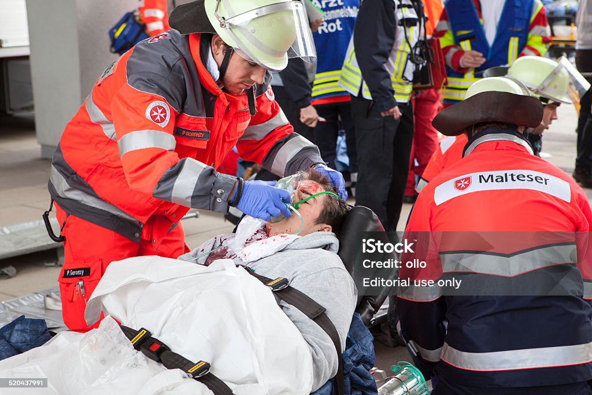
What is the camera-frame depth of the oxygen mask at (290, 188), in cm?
677.8
